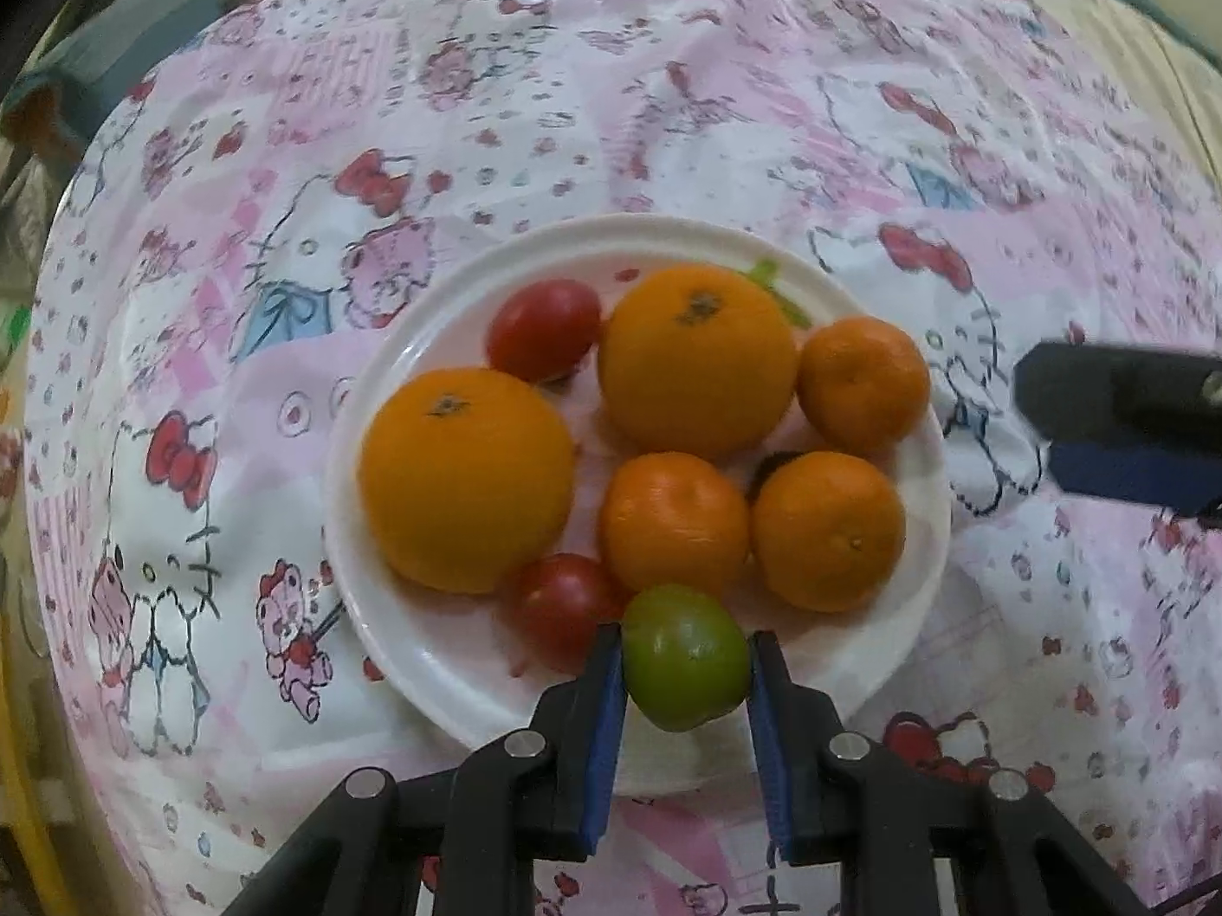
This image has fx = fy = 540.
Q: Suppose the robot's fingers can barely span the green fruit at pixel <682, 648>. Would they span the orange at pixel <466, 464>?
A: No.
Q: With the orange at pixel <466, 464> in the right hand and the green fruit at pixel <682, 648> in the left, each pinched across its width, which hand has the larger gap between its fingers, left arm or right arm?
A: Right arm.
Q: To make the orange at pixel <466, 464>'s bounding box enclose the green fruit at pixel <682, 648> as well, do you extend it on the left or right side?
A: Right.
Q: If the arm picks up objects in order from the left of the image to the right, which does it grab first, the orange at pixel <466, 464> or the green fruit at pixel <682, 648>?
A: The orange.
